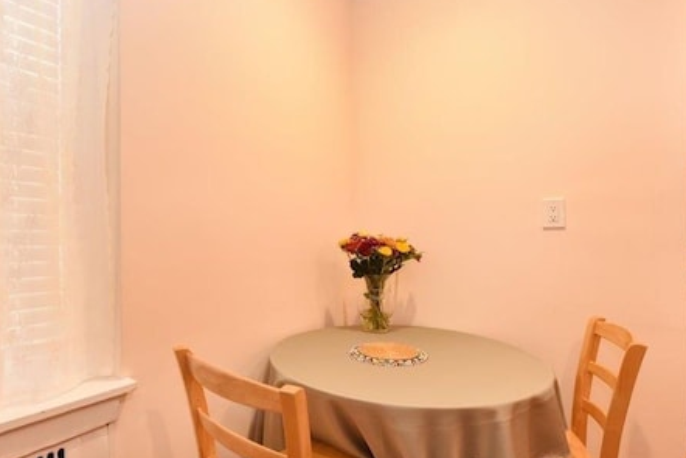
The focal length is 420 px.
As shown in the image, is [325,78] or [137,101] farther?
[325,78]

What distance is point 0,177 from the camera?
0.95m

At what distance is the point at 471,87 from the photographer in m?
1.83

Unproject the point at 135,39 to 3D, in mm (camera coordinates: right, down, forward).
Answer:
(-586, -537, 1209)

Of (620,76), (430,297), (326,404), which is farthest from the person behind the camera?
(430,297)

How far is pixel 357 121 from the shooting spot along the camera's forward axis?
216 cm

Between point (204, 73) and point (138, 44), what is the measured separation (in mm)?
227

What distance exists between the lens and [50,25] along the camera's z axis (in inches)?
41.3

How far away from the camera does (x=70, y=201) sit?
1089mm

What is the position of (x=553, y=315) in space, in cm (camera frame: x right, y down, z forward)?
(85, 35, 164)

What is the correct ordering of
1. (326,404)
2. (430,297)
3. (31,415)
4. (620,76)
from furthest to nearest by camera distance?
(430,297), (620,76), (326,404), (31,415)

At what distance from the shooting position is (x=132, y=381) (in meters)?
1.16

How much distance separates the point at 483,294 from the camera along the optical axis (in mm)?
1786

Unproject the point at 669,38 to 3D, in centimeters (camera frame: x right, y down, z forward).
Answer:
(116, -68, 144)

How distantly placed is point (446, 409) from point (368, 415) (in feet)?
0.67

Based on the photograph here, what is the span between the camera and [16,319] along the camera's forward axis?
3.21ft

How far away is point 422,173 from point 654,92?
92 cm

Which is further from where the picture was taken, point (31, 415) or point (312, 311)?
point (312, 311)

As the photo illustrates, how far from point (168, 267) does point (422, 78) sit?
1399 millimetres

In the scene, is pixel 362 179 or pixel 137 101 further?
pixel 362 179

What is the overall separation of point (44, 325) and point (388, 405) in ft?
2.83

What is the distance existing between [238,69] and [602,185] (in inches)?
56.6

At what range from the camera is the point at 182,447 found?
4.31 ft
